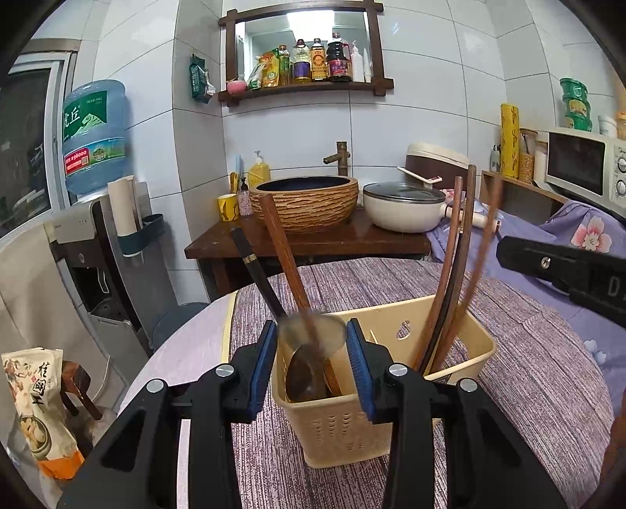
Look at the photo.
> Tell me the distance from the viewpoint to point [202, 369]. Give it in cm. Round it. Leave out the unit.
29
> Which object, the white pot at [402, 208] or point [173, 335], has more distance to the camera?
white pot at [402, 208]
> Tell me the distance between the camera and the black-handled metal ladle at [254, 270]. Give it in cm. Round it. Leave out the unit.
15
